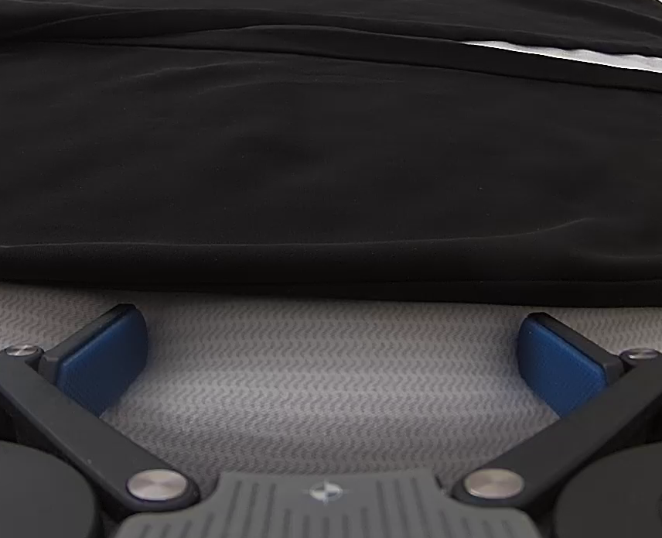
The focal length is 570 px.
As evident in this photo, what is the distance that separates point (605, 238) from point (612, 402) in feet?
0.377

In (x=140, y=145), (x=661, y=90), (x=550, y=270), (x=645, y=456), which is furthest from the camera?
(x=661, y=90)

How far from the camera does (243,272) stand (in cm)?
15.4

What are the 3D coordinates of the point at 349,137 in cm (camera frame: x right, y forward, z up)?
(0.7, 22.6, 5.2)

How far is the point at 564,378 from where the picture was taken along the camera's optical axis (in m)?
0.110

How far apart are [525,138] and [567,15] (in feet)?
0.903

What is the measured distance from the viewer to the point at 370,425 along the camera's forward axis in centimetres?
13.0

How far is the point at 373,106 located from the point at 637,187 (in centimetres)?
12.1

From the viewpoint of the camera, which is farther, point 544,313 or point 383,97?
point 383,97

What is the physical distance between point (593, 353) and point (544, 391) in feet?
0.080

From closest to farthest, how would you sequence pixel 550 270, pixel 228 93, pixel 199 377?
pixel 199 377 → pixel 550 270 → pixel 228 93

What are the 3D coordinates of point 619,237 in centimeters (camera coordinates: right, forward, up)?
(9.8, 17.9, 0.8)

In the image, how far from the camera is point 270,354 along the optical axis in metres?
0.143

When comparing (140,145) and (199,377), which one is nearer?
(199,377)

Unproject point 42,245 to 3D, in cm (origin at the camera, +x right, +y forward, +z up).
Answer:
(-8.2, 15.0, 0.5)

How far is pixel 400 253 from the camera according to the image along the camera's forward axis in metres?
0.158

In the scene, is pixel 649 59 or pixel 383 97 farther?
pixel 649 59

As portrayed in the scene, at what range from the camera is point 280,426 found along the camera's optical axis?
5.08 inches

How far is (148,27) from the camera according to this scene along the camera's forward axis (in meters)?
0.303

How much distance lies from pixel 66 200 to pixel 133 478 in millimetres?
144

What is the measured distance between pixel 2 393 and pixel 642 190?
226 millimetres

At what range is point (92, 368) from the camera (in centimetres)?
10.5

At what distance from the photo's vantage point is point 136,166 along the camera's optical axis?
0.659 feet
